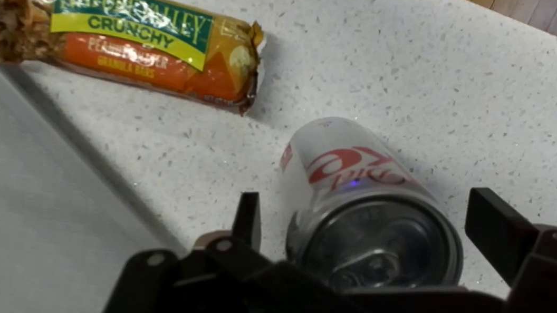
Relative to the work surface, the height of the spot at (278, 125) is zero centimetres.
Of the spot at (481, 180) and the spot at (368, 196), the spot at (481, 180) is lower.
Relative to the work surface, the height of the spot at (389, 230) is ten centimetres.
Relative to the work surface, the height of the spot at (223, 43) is two centimetres.
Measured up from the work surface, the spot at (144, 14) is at two centimetres.
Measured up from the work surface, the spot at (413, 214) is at ten centimetres.
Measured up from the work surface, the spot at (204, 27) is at two centimetres.
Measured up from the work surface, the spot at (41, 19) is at two centimetres.
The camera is twenty centimetres above the work surface.
